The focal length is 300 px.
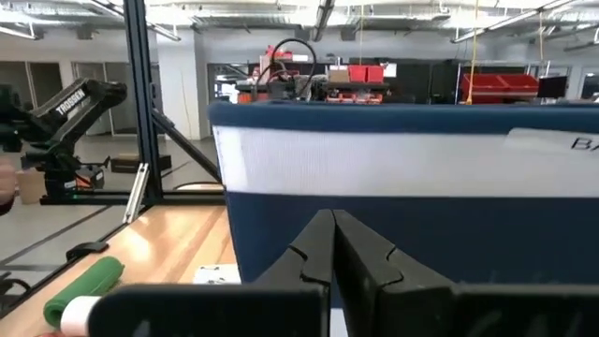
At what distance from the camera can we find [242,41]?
15.952 ft

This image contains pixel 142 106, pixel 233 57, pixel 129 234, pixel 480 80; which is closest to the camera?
pixel 129 234

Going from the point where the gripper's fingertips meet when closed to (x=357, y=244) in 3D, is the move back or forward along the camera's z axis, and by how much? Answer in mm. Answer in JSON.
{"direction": "back", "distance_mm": 34}

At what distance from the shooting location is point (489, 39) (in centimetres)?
440.4

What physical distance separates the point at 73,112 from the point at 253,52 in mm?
4515

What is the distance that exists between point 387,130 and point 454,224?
6.2 cm

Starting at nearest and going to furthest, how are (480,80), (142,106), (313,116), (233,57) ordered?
(313,116)
(142,106)
(480,80)
(233,57)

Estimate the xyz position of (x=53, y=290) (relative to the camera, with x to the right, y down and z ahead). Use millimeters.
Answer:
(-342, 168, 416)

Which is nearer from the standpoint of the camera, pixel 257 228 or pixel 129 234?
pixel 257 228

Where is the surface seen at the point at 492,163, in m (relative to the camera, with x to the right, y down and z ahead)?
(0.094, -0.003, 0.148)

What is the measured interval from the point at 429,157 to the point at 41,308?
489 mm

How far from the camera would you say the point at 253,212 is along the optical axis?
0.157 m

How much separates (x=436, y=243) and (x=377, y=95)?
2.067 meters

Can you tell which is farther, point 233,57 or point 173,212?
point 233,57

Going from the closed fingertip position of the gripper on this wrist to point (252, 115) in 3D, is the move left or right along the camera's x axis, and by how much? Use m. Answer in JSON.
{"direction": "left", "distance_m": 0.034}

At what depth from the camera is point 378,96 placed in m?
2.097

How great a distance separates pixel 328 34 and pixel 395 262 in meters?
5.011

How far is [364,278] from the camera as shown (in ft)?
0.215

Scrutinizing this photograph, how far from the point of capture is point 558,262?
162mm

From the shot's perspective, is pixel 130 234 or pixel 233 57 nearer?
pixel 130 234

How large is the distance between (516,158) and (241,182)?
0.136 meters

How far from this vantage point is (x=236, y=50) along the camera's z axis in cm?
488.1

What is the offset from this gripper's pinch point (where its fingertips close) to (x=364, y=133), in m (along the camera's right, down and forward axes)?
(0.019, -0.036, 0.034)

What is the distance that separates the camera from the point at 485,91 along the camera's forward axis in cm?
354.6

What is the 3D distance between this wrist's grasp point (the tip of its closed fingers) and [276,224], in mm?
55

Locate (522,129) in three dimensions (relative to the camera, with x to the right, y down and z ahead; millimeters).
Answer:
(104, -19, 141)

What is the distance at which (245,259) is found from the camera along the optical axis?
163 millimetres
